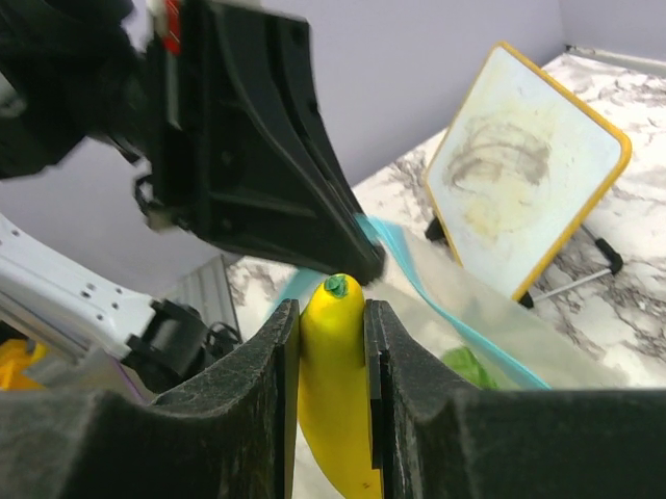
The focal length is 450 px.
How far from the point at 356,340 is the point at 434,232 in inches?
18.12

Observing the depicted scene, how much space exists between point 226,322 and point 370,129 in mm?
399

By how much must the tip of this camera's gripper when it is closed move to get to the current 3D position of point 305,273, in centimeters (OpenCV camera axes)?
(-1.3, -0.8, 5.5)

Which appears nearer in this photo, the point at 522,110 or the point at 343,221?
the point at 343,221

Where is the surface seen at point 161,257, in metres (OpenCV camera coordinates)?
(-0.291, 0.013, 0.784)

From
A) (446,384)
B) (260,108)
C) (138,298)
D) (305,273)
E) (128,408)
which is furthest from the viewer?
(138,298)

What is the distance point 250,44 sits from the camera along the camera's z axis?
17.8 cm

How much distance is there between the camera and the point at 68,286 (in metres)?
0.468

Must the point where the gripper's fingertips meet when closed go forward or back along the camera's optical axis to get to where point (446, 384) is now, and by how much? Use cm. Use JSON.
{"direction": "back", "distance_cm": 7.1}

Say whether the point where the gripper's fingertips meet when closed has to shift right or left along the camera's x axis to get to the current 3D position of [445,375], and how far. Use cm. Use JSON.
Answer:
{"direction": "right", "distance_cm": 2.0}

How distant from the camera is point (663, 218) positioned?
0.458 metres

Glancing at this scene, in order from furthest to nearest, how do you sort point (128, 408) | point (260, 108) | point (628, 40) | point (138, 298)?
point (628, 40) → point (138, 298) → point (260, 108) → point (128, 408)

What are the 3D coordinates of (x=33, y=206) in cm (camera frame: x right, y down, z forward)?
(-43.6, -6.3, 67.7)

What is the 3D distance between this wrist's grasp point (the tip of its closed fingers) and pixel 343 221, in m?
0.042

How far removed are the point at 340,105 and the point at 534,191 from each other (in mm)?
410

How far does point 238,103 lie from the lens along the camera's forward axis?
18.1 cm

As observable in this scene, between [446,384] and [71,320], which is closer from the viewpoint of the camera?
[446,384]

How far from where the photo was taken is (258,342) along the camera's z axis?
0.345 feet

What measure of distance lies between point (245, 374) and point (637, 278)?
465 mm

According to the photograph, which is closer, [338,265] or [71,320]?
[338,265]

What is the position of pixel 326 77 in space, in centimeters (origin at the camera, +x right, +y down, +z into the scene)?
(-1.0, -26.9, 70.7)

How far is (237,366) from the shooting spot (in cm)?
9.1

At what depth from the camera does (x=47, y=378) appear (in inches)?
31.78

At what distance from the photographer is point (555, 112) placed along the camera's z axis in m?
0.408

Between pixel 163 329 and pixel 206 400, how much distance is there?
18.17 inches

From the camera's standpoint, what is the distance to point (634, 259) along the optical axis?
0.441m
